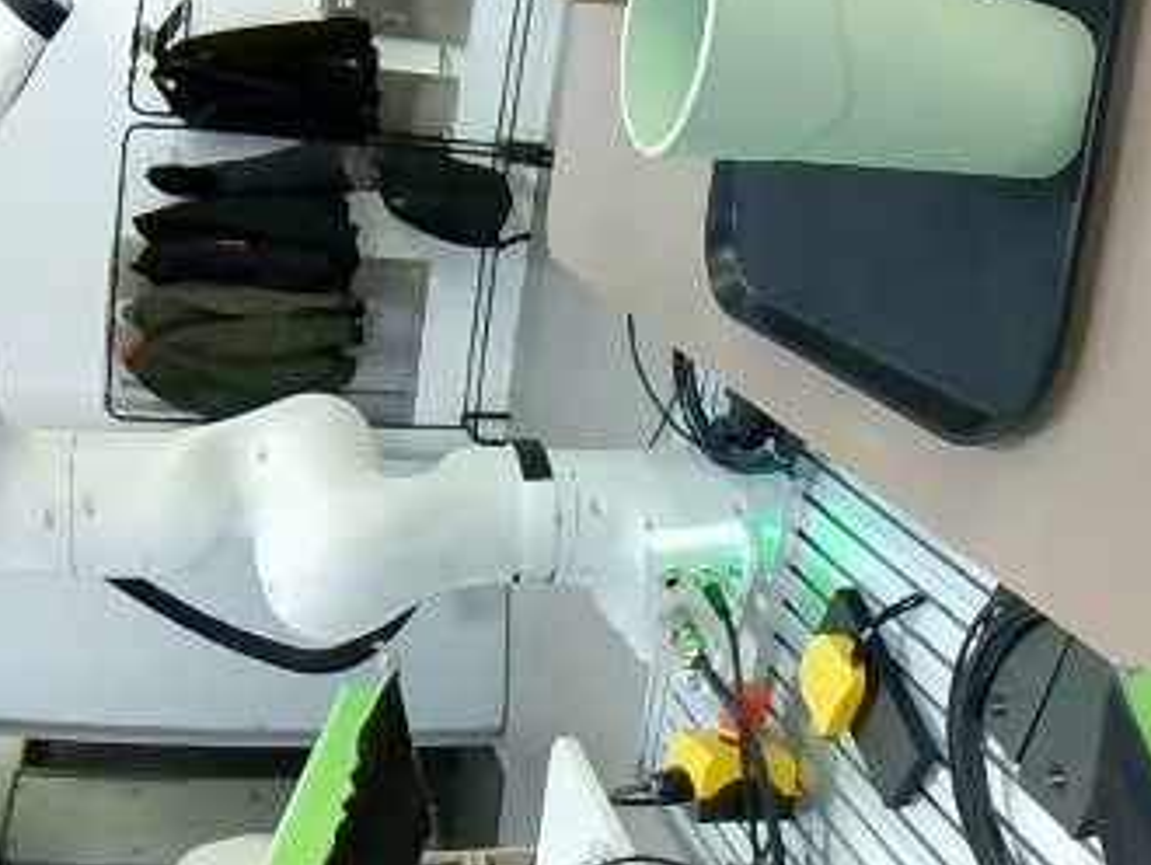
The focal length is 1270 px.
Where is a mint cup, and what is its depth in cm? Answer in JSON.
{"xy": [783, 43], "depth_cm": 38.5}
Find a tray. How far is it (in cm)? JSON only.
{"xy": [922, 287], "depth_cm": 55.5}
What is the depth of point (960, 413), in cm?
51.5
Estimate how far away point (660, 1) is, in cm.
44.5
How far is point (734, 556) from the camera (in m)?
0.98
